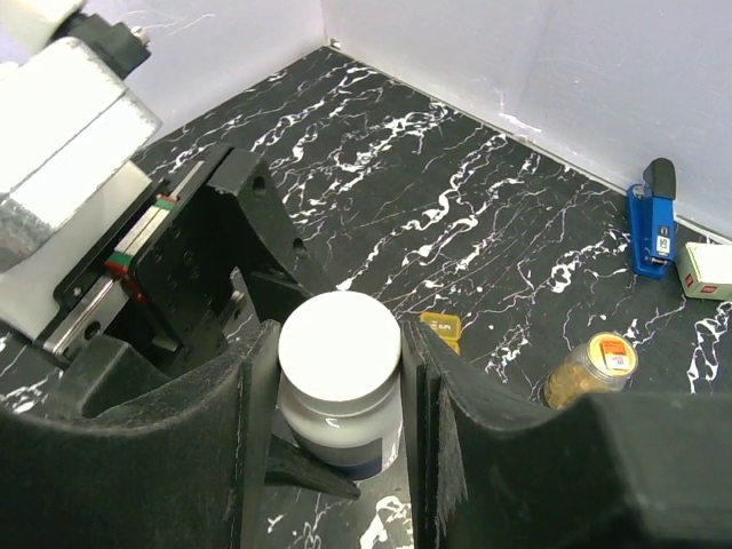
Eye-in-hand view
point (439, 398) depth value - 0.089 m
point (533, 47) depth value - 0.592 m
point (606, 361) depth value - 0.356 m
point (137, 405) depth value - 0.077 m
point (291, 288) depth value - 0.181 m
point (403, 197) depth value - 0.591 m
